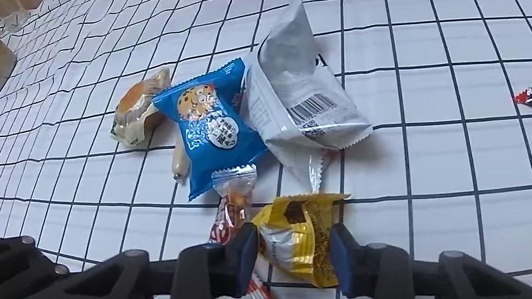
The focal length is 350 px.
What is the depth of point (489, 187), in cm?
17.0
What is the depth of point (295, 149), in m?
0.19
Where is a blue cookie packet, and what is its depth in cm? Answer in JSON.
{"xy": [205, 106], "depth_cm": 20.6}
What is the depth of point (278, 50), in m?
0.22
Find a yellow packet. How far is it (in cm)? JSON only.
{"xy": [293, 226], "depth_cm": 14.6}
